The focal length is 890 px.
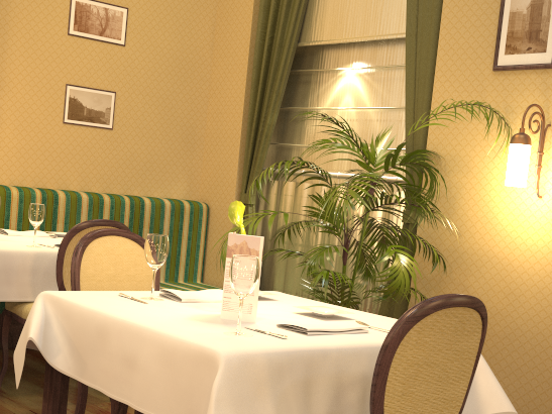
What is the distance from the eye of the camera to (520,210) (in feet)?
17.4

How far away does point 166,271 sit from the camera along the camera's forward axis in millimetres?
7185

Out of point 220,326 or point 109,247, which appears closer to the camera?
point 220,326

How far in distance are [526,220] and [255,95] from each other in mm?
2625

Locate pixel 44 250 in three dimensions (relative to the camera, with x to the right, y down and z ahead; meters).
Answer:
(-1.21, 0.23, 4.61)

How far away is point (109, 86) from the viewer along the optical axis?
6918 millimetres

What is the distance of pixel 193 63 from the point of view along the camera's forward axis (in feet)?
24.4

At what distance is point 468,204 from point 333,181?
1.41 meters

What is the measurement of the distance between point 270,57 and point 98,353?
466cm

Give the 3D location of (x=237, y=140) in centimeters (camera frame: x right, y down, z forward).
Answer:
(-31, -53, 725)

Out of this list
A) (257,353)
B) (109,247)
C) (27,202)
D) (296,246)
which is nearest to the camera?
(257,353)

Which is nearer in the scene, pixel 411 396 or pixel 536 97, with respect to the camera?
pixel 411 396

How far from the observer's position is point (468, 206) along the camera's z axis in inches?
219

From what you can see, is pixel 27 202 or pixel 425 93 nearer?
pixel 425 93

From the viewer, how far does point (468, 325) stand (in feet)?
8.11

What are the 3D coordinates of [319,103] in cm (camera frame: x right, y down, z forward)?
(33, -79, 691)

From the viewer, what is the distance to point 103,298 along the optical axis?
3.02 meters

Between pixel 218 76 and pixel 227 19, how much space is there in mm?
461

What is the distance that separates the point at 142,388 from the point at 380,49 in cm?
443

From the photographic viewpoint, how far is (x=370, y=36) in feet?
21.0

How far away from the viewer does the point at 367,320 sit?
10.3ft

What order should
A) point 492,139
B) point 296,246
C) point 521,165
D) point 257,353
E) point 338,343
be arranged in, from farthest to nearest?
1. point 296,246
2. point 492,139
3. point 521,165
4. point 338,343
5. point 257,353

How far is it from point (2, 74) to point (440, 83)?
119 inches
